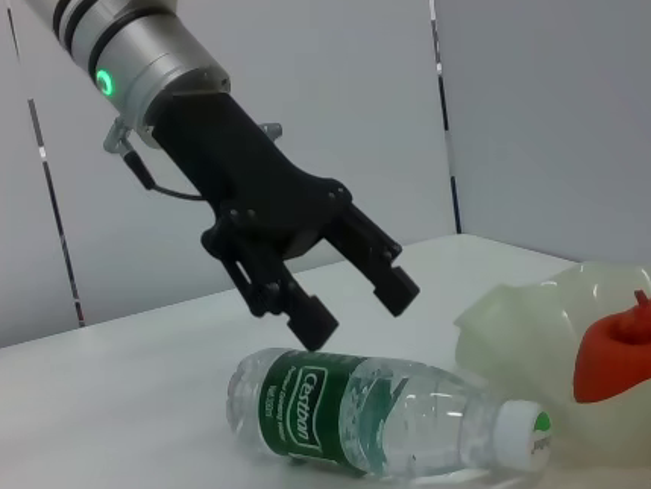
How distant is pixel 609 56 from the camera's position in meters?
0.735

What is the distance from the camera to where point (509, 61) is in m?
0.860

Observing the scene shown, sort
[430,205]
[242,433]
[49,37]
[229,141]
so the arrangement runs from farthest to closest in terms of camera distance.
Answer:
1. [430,205]
2. [49,37]
3. [242,433]
4. [229,141]

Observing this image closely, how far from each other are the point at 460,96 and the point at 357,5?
141 millimetres

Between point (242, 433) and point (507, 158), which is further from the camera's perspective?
point (507, 158)

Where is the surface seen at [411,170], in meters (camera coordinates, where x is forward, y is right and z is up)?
(0.987, 0.093, 0.079)

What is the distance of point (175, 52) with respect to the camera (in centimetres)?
46.2

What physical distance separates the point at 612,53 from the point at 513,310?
269mm

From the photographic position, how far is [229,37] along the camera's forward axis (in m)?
0.906

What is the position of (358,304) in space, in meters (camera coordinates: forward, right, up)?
(0.815, 0.030, -0.053)

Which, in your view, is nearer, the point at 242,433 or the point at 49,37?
the point at 242,433

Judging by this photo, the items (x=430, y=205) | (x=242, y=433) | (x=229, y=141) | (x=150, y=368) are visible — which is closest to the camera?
(x=229, y=141)

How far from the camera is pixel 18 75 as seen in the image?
0.851 metres

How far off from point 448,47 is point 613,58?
24.7cm

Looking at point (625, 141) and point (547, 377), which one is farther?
point (625, 141)

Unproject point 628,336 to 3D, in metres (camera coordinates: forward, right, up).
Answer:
(0.484, 0.159, -0.048)

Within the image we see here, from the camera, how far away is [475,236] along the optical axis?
3.238 feet

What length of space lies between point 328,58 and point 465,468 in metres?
0.568

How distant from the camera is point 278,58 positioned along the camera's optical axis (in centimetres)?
92.5

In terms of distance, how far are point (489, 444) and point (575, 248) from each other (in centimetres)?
42.1

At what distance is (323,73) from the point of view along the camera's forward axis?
941 millimetres

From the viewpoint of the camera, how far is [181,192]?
0.918 meters

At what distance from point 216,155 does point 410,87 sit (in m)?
0.561
